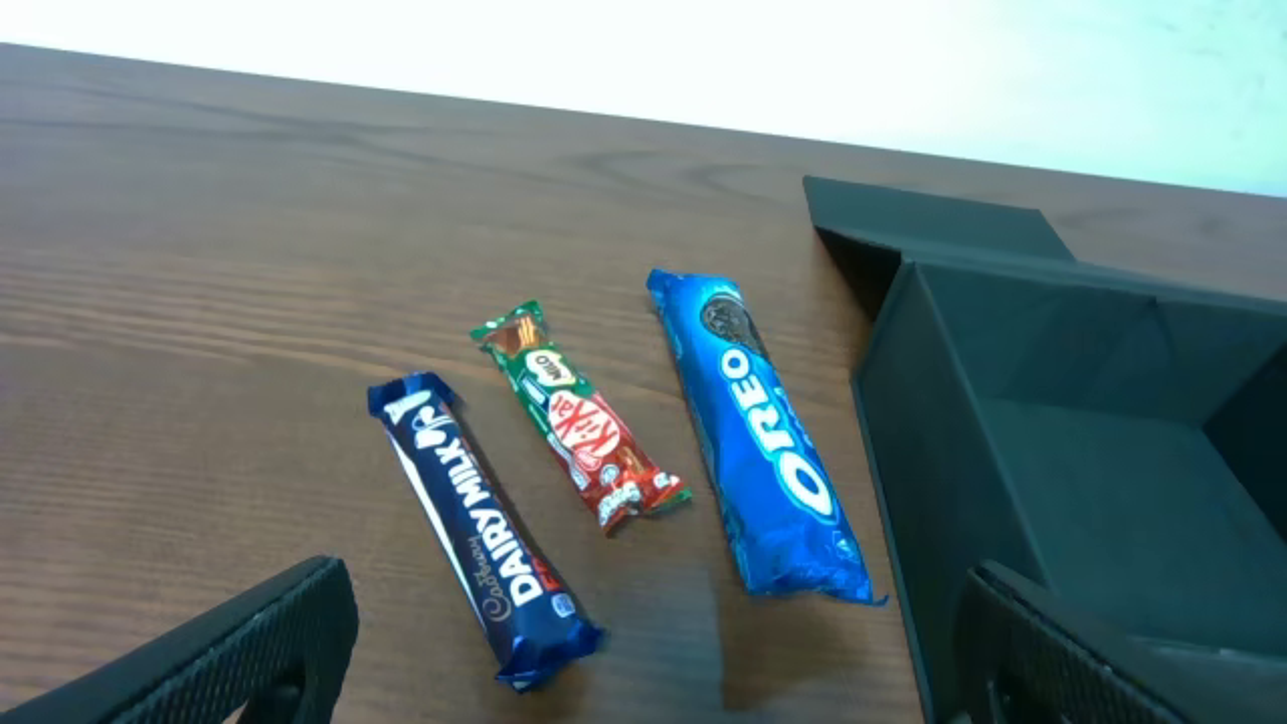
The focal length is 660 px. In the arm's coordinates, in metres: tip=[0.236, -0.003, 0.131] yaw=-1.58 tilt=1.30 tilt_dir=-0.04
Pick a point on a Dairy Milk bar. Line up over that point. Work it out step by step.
Dairy Milk bar: pixel (483, 527)
Spot straight below the gripper: below the image
Gap right in the image ≈ -0.044 m
Gap up in the image ≈ 0.086 m
Image right, in the arm's axes = (cos(yaw), sin(yaw)) = (cos(-1.58), sin(-1.58)) = (-0.009, -1.000)
Image up, in the arm's axes = (-sin(yaw), cos(yaw)) = (1.000, -0.009)
Move = gap right × image right + gap up × image up = -0.044 × (-0.009, -1.000) + 0.086 × (1.000, -0.009) = (0.086, 0.043) m
Target = tip + move = (0.236, -0.003) + (0.086, 0.043) = (0.322, 0.040) m
Distance to move = √(0.086² + 0.043²) = 0.096 m
Lined up to begin with (within 0.02 m)? 0.096 ≥ 0.02, so no
